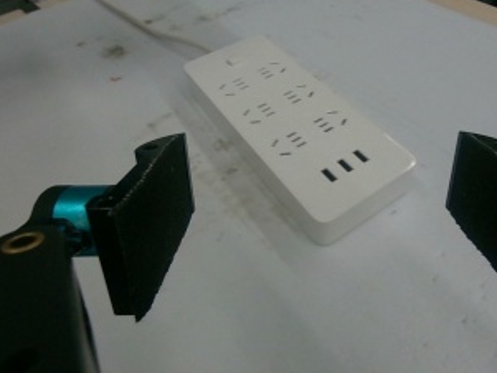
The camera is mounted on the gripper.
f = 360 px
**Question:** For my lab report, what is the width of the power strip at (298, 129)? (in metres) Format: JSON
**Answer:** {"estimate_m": 0.090}

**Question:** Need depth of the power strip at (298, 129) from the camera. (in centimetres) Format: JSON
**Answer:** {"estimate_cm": 26.8}

